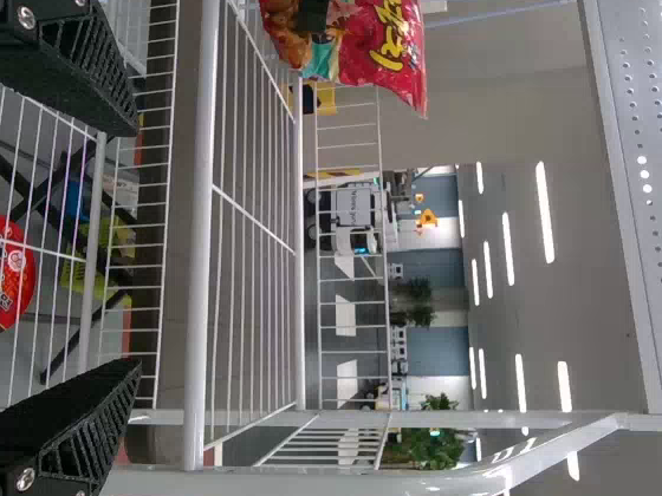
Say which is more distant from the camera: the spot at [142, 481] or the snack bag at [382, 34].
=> the snack bag at [382, 34]
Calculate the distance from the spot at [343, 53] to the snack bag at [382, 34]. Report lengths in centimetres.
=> 4.5 centimeters
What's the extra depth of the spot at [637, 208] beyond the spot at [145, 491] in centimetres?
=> 23.7 centimeters
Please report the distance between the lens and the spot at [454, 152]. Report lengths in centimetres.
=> 221.2 centimeters
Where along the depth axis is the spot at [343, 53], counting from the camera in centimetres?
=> 49.6 centimeters
